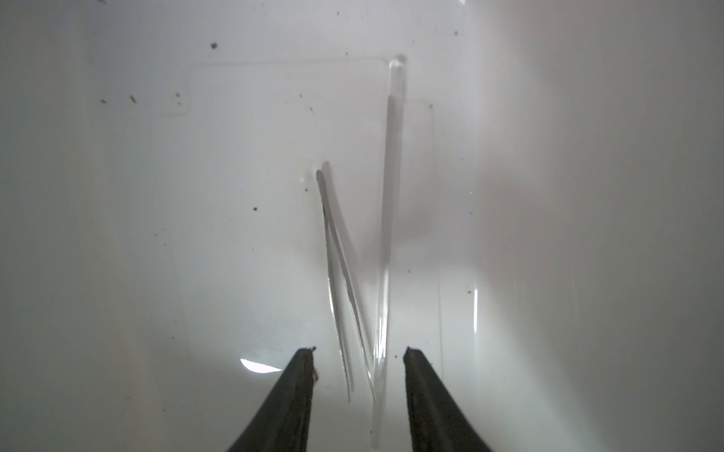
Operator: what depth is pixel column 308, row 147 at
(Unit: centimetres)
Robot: 12.7cm
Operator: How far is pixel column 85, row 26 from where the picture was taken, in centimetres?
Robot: 11.0cm
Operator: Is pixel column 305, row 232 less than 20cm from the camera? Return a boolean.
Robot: true
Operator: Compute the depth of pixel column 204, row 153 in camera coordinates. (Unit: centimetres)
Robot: 12.1cm
